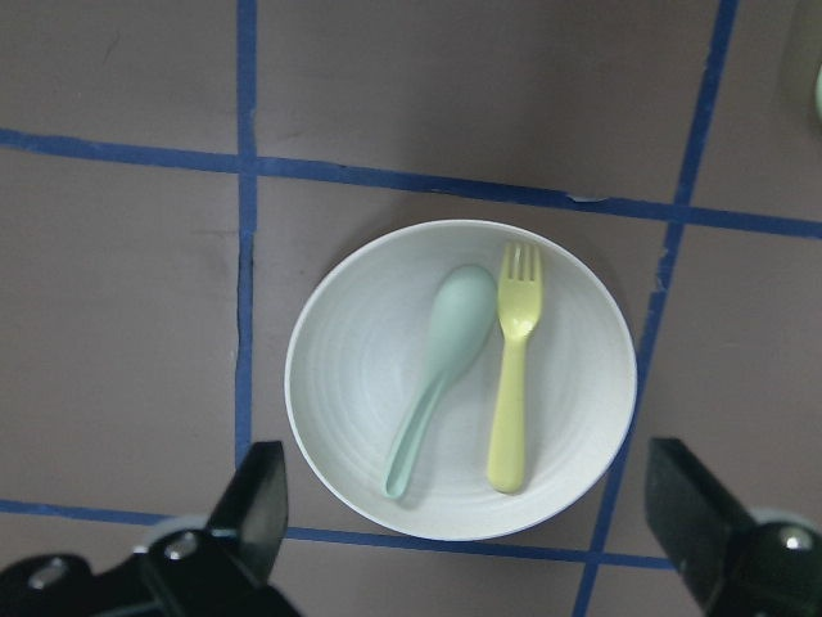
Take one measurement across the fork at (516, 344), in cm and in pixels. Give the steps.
True size ≈ 15.4 cm
Edge pixels: (505, 492), (524, 243)
Size in the image = √((524 - 505)² + (492 - 243)²) = 250 px
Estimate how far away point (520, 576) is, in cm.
41.5
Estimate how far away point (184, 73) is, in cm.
30.4
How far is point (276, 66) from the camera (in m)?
0.304
